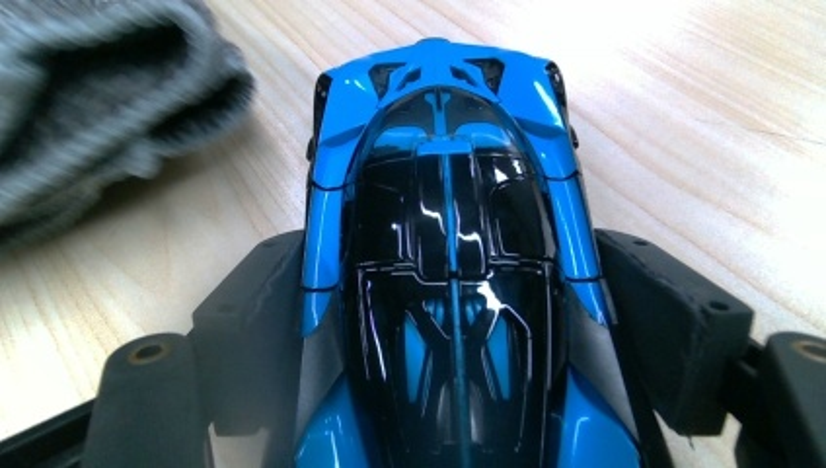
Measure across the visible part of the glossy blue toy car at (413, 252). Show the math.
True span ≈ 5.3 cm
Edge pixels: (305, 253), (595, 252)
Apparent span = √((595 − 305)² + (253 − 252)²) = 290 px
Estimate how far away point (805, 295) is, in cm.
10.4
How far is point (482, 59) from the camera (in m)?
0.10
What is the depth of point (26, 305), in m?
0.11
